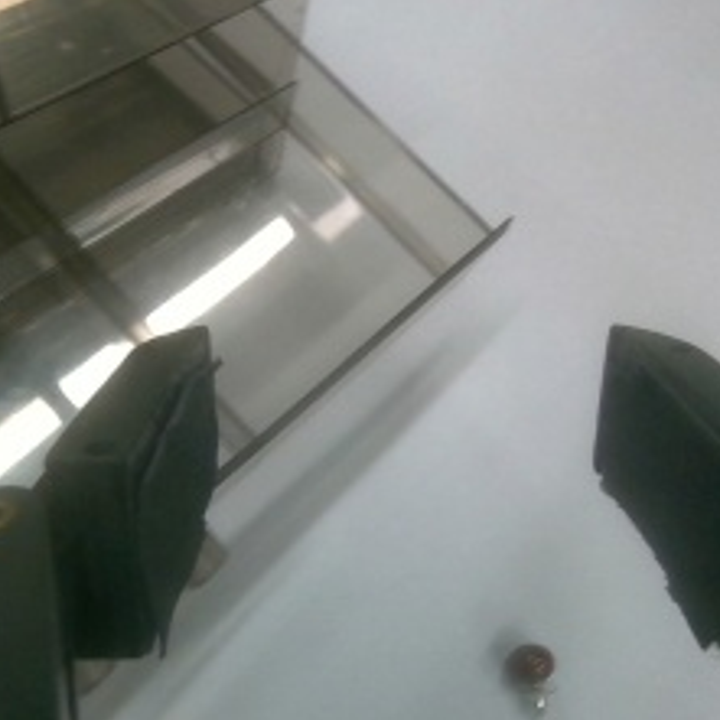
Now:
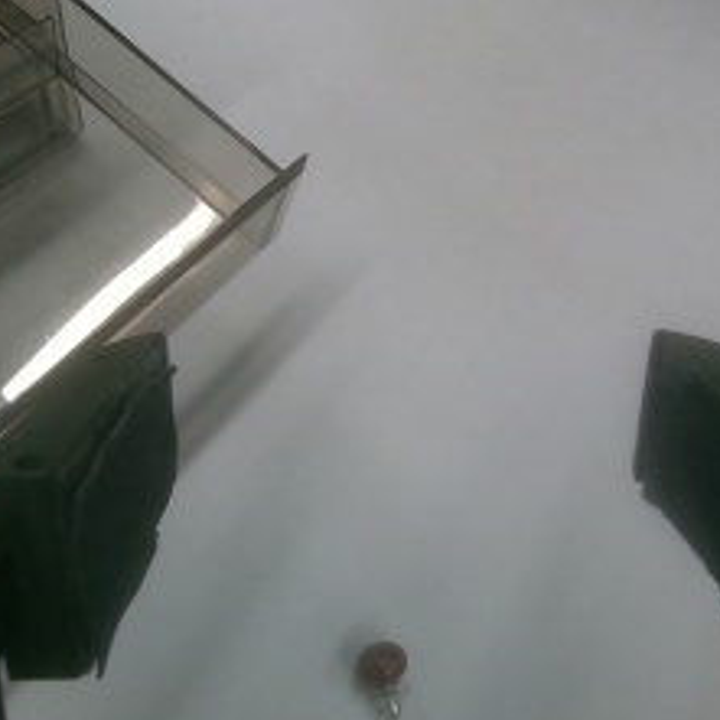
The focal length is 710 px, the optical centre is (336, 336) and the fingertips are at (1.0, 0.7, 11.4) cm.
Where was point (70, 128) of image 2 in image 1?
[270, 165]
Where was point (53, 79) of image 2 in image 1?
[278, 131]
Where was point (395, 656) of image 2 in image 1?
[545, 657]
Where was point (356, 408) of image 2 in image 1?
[508, 435]
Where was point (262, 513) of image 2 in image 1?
[425, 520]
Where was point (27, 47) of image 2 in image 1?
[267, 109]
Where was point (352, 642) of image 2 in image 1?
[503, 642]
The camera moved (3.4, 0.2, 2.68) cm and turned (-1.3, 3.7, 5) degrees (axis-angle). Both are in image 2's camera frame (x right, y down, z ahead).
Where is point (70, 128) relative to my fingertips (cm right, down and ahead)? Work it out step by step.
In image 1: (270, 165)
Lens distortion: small
Without the rotation = (270, 165) rotated by (1.3, -3.7, -5) degrees = (207, 155)
Disparity in x = 207 - 70 = 137 px
Pixels from centre = 207 - 336 = -129 px
Depth = (focal length · move right - pixels from centre · move ahead) / disparity = (710 · 3.4 - (-129) · 2.68) / 137 = (2414 - (-345.72)) / 137 = 2759.72 / 137 = 20.1 cm
Right of the camera = (x - centre x) · depth / focal length = (70 - 336) · 20.1 / 710 = -7.5 cm
Down from the camera = (y - centre y) · depth / focal length = (128 - 336) · 20.1 / 710 = -5.9 cm
Offset = (right, down, depth) - fingertips = (-7.5, -5.9, 20.1) - (1.0, 0.7, 11.4) = (-8.5, -6.6, 8.7) cm
Would closing now pinch that exact spot? no
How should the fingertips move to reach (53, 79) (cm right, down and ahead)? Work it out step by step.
In image 1: (278, 131)
Lens distortion: small
Without the rotation = (278, 131) rotated by (1.3, -3.7, -5) degrees = (212, 120)
Disparity in x = 212 - 53 = 159 px
Pixels from centre = 212 - 336 = -124 px
Depth = (focal length · move right - pixels from centre · move ahead) / disparity = (710 · 3.4 - (-124) · 2.68) / 159 = (2414 - (-332.32)) / 159 = 2746.32 / 159 = 17.3 cm
Right of the camera = (x - centre x) · depth / focal length = (53 - 336) · 17.3 / 710 = -6.9 cm
Down from the camera = (y - centre y) · depth / focal length = (79 - 336) · 17.3 / 710 = -6.3 cm
Offset = (right, down, depth) - fingertips = (-6.9, -6.3, 17.3) - (1.0, 0.7, 11.4) = (-7.9, -7.0, 5.9) cm
Would closing now pinch that exact spot? no
